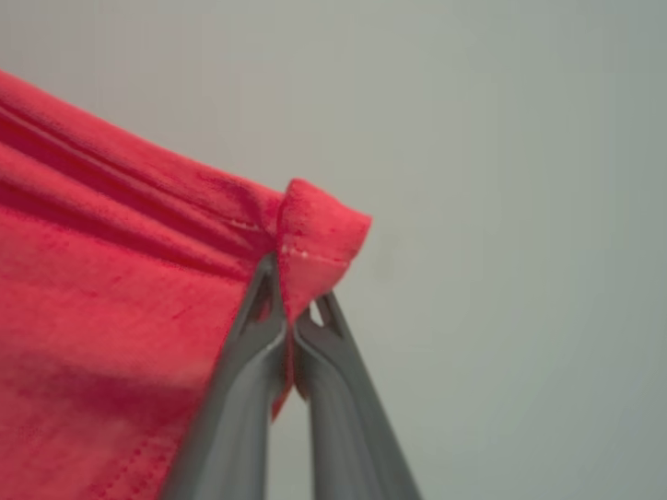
Check whether the distance from the camera to point 592,229 exceeds 18 cm.
yes
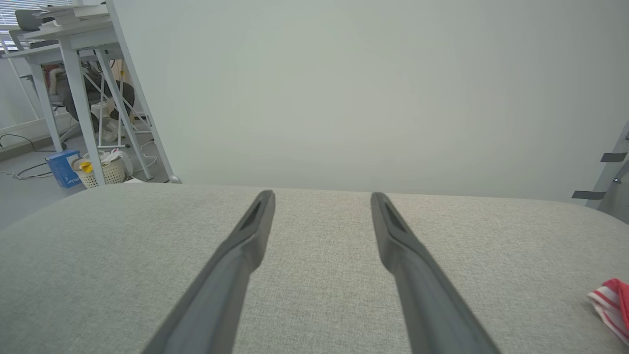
Check whether the distance from the camera to point 402,64 exceeds 110 cm.
no
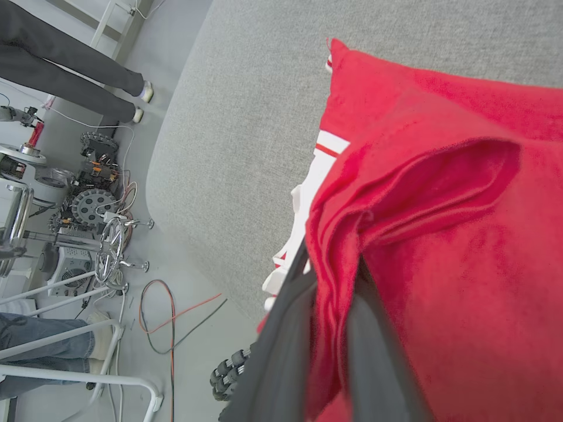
Check whether the distance from the camera to point 319,86 exceeds 10 cm.
yes
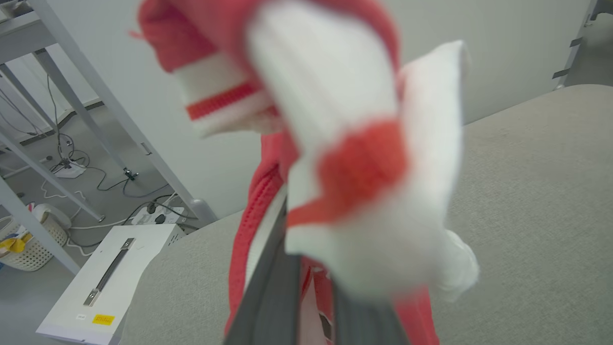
Check whether the distance from the camera to point 148,234 exceeds 100 cm.
no
